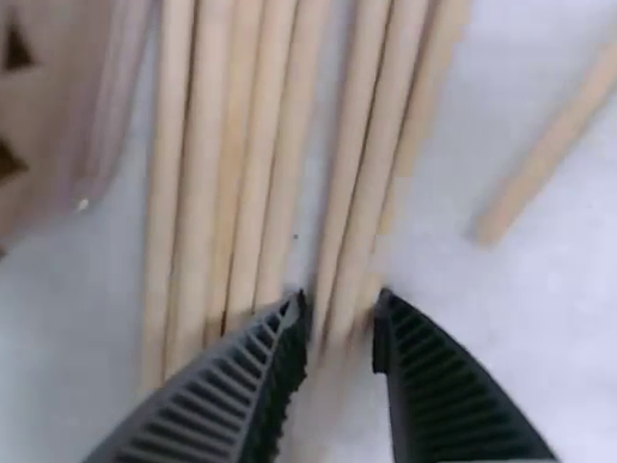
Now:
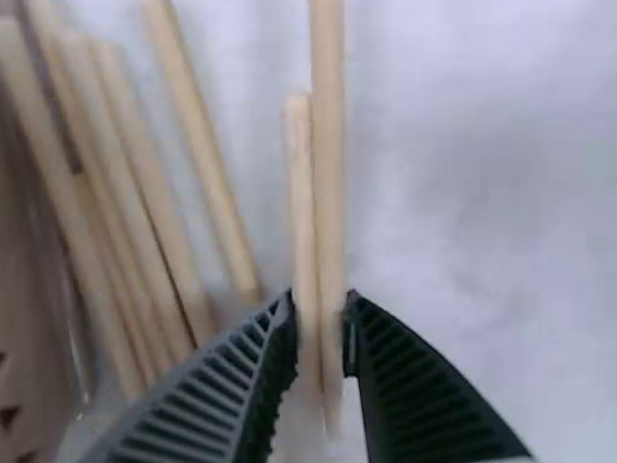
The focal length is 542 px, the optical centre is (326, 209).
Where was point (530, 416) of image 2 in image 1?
out of view
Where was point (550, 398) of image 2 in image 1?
out of view
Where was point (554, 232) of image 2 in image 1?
out of view
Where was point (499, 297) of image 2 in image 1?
out of view
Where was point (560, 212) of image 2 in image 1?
out of view
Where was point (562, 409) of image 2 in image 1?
out of view
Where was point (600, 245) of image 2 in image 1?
out of view
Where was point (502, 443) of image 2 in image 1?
on the gripper
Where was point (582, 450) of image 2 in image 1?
out of view
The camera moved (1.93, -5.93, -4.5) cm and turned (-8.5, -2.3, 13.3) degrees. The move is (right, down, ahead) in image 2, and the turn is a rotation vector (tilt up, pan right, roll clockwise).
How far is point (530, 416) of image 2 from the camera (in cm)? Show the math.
In image 1: out of view, so can't triangulate
Estimated depth ≈ 18.1 cm
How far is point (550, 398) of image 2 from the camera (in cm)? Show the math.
In image 1: out of view, so can't triangulate
Estimated depth ≈ 17.6 cm
